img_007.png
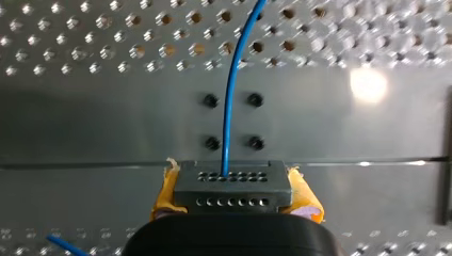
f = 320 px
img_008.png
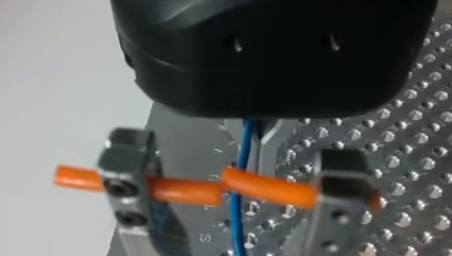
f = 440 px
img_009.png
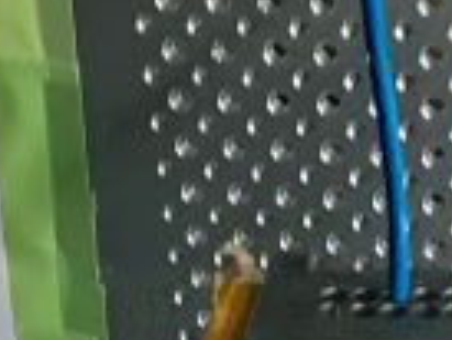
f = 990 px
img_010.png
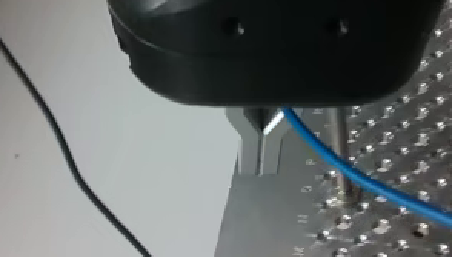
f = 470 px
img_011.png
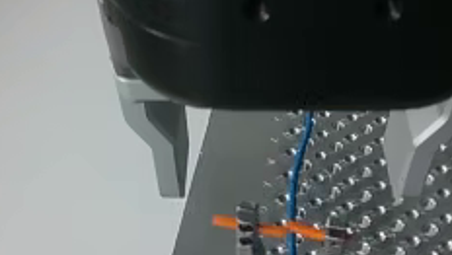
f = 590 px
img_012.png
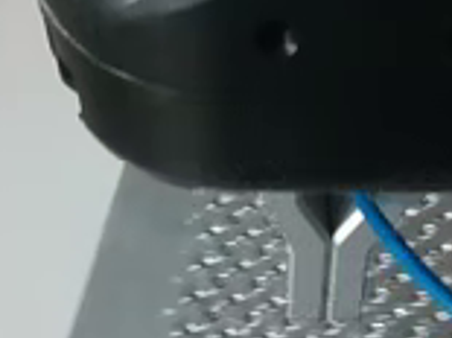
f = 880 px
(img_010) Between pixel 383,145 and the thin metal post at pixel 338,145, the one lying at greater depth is pixel 383,145.
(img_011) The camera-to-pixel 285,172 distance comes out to 392 millimetres.
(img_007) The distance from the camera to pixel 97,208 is 240 millimetres.
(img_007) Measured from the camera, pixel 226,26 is 208 millimetres away.
